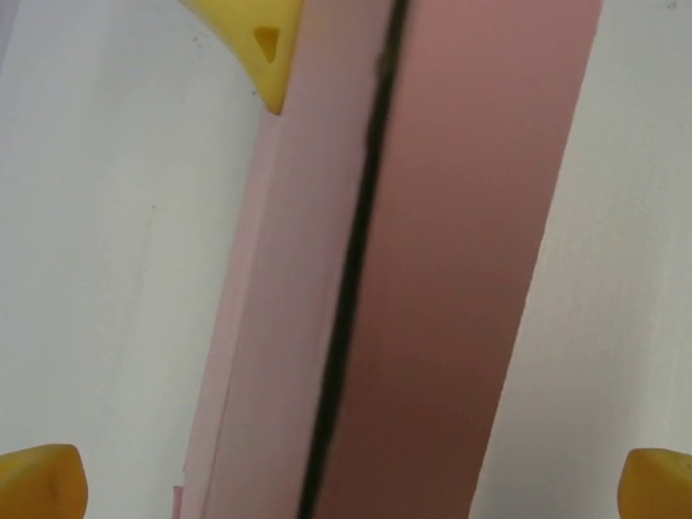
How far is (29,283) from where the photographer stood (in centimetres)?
39.9

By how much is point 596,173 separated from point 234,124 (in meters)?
0.20

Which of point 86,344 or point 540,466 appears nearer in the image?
point 540,466

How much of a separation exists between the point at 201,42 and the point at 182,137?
0.06 metres

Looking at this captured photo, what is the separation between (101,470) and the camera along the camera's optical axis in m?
0.31

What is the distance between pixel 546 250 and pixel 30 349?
1.185 ft

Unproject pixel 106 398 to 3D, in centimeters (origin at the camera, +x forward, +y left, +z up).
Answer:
(32.4, 14.8, -8.6)

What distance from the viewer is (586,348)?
186 mm

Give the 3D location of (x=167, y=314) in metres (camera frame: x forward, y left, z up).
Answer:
(0.308, 0.104, -0.032)

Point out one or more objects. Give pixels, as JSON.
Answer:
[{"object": "paper box", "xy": [428, 288]}]

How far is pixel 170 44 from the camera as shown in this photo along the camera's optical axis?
35.5cm

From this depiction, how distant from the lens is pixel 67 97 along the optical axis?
0.42m

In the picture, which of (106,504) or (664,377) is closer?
(664,377)

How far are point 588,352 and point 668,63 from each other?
10.6 centimetres

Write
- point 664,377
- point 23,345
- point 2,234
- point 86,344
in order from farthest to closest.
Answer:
point 2,234, point 23,345, point 86,344, point 664,377

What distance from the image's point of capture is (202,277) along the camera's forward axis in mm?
297

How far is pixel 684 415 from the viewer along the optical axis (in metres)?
0.17

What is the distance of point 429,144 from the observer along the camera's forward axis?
66mm
